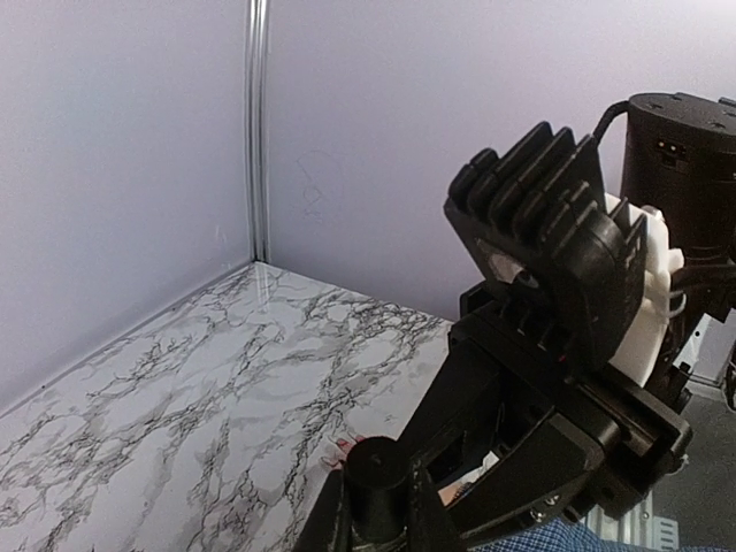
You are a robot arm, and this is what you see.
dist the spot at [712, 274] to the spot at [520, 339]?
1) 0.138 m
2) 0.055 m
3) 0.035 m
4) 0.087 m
4)
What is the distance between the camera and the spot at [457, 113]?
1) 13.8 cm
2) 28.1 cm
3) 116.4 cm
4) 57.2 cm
4)
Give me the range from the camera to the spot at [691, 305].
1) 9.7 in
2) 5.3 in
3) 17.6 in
2)
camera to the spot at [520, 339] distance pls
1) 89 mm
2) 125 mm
2)
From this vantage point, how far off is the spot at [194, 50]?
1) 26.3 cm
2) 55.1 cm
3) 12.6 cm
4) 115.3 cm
2)
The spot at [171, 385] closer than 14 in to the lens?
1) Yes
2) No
2)
